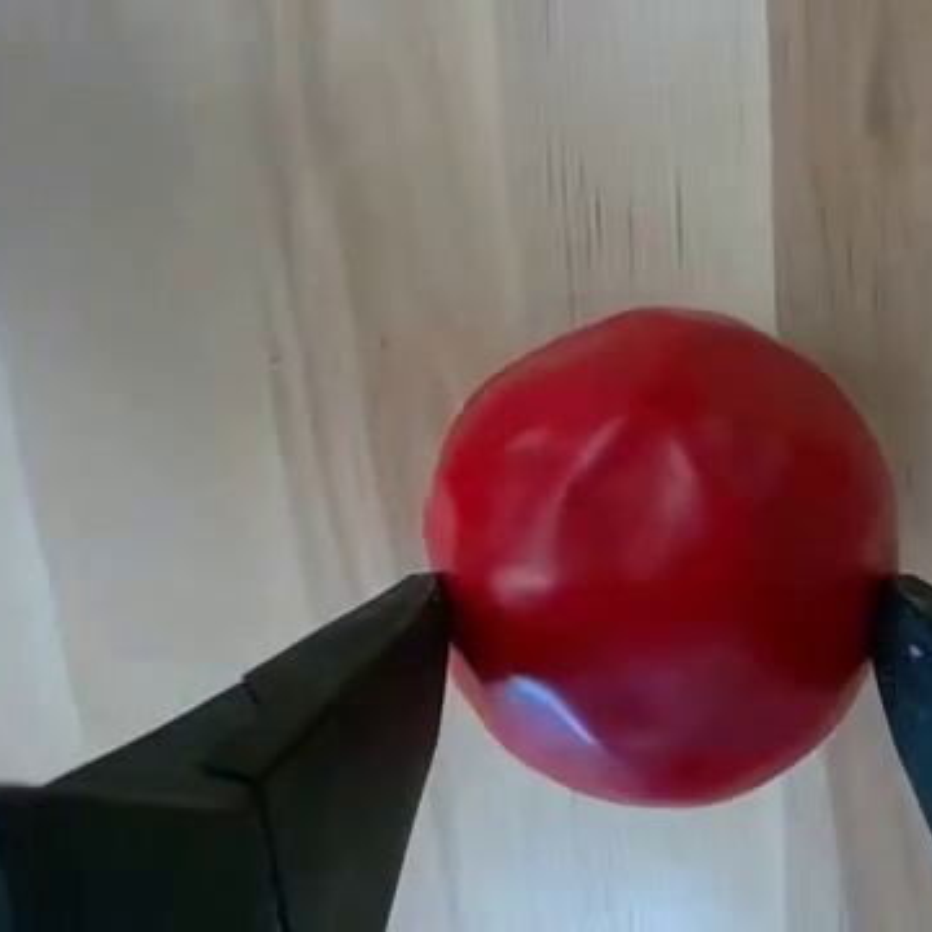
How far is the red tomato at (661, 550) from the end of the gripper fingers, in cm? roughly 1.8 centimetres
